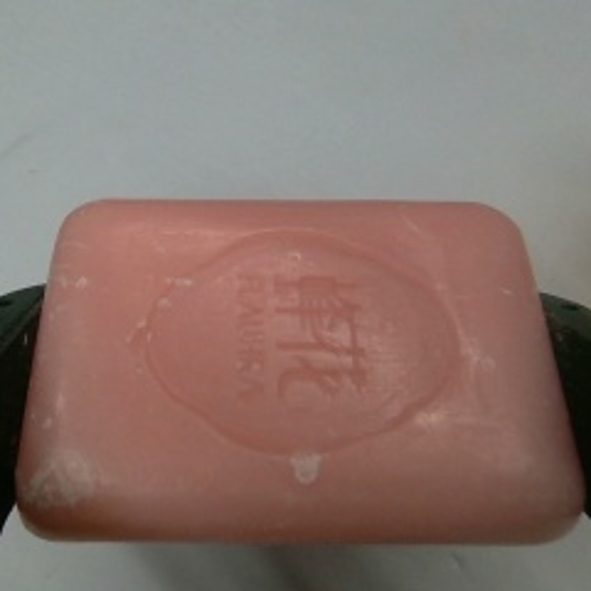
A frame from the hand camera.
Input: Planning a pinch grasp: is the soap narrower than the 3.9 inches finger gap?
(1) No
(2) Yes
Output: (2)
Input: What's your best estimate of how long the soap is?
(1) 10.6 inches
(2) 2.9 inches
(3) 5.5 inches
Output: (2)
